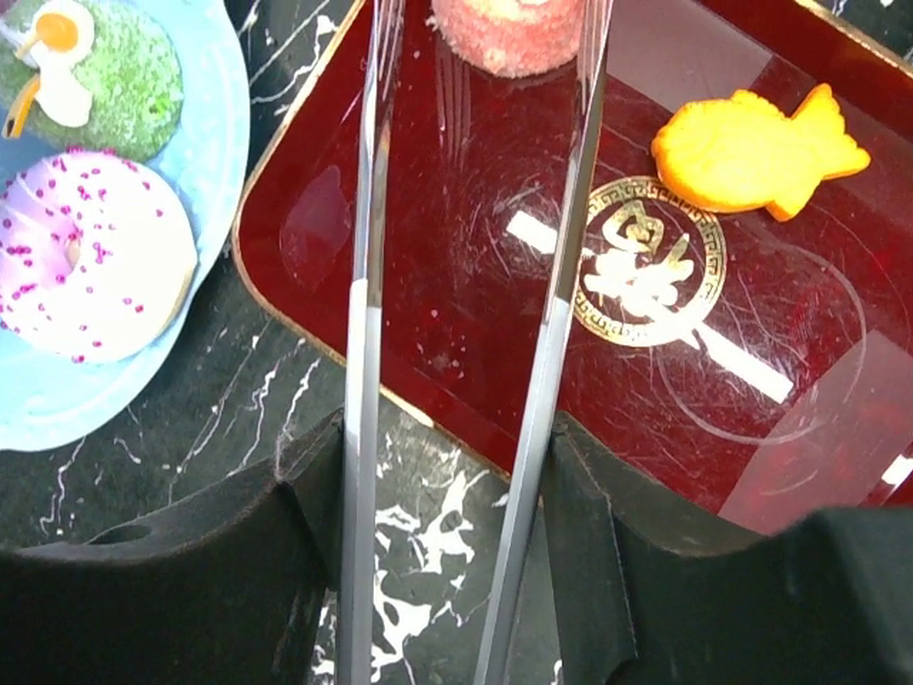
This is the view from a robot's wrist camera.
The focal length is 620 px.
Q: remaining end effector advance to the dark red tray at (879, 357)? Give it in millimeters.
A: Projected onto the approach axis, the distance from the fingertips to the dark red tray comes to 42mm.
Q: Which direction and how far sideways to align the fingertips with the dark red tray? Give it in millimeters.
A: The sideways correction needed to align the end effector with the dark red tray is 139mm to the right.
